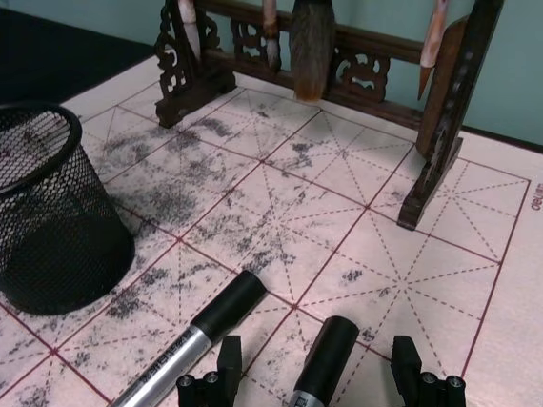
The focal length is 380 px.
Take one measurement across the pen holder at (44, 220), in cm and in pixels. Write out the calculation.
Actual size ~ 12.2 cm
Edges: (65, 109), (65, 313)
Size in pixels = 313 - 109 = 204 px
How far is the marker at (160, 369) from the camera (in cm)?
20.3
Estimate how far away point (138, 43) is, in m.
0.514
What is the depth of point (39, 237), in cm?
19.3
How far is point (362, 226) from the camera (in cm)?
27.5
